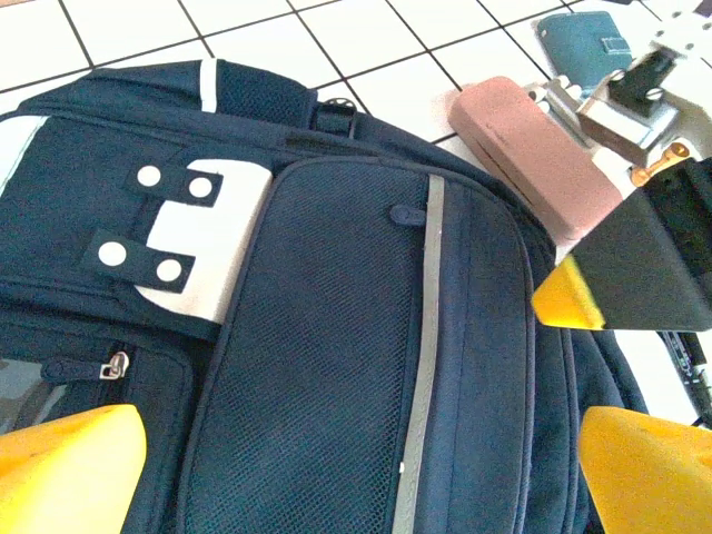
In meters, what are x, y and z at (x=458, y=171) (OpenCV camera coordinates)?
(0.069, -0.064, 0.288)

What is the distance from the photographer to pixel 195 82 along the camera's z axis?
31.3 cm

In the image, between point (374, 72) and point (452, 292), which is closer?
point (452, 292)

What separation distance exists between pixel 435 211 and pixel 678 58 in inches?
5.29

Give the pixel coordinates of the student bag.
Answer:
(356, 367)

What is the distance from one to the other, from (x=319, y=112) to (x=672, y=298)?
235mm

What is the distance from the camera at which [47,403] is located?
0.732 ft

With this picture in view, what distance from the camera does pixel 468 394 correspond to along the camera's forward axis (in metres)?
0.223

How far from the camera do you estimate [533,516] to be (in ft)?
0.703

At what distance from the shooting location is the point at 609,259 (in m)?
0.181

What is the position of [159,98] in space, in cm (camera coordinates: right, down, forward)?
(-14.0, -12.3, 31.5)

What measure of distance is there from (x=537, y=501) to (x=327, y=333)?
13.5cm

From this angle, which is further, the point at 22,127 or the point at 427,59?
the point at 427,59

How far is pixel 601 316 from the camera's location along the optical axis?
183mm

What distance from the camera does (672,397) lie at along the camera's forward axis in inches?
12.95

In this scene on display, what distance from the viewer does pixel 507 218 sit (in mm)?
274

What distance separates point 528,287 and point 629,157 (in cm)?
8.6

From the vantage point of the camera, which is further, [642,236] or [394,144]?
[394,144]
